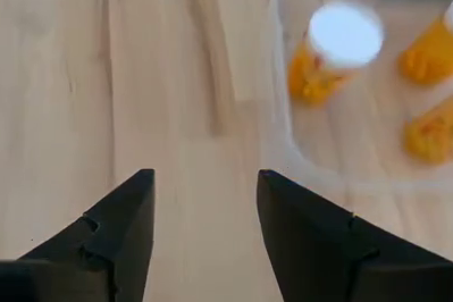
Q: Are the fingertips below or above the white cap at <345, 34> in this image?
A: In the image, the fingertips are below the white cap at <345, 34>.
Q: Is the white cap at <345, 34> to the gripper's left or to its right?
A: Should be right.
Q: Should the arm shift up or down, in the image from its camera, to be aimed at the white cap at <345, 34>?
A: The gripper should go up.
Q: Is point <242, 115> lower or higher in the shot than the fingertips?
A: In the shot, point <242, 115> appears higher than the fingertips.
